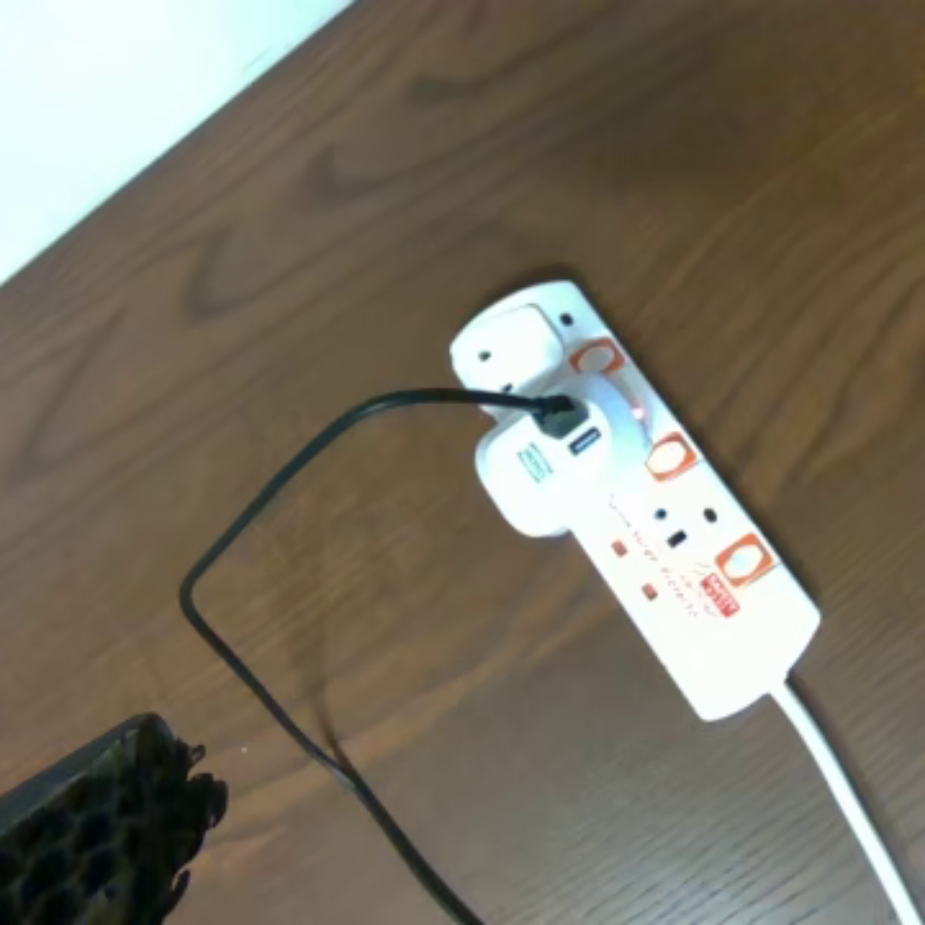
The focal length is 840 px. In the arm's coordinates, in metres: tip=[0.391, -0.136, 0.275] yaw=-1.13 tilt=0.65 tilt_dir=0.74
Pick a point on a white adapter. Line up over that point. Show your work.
White adapter: pixel (607, 476)
Spot straight below the gripper: (710, 662)
Offset right in the image ≈ -0.038 m
Offset up in the image ≈ 0.072 m
Image right, in the arm's axes = (cos(yaw), sin(yaw)) = (cos(-1.13), sin(-1.13)) = (0.427, -0.904)
Image up, in the arm's axes = (-sin(yaw), cos(yaw)) = (0.904, 0.427)
Move = offset right · image right + offset up · image up = -0.038 · (0.427, -0.904) + 0.072 · (0.904, 0.427) = (0.049, 0.065) m
Target = tip + move = (0.391, -0.136) + (0.049, 0.065) = (0.440, -0.071) m
Distance to move = √(0.049² + 0.065²) = 0.081 m
Lined up before the move (within 0.02 m)? 0.081 ≥ 0.02, so no
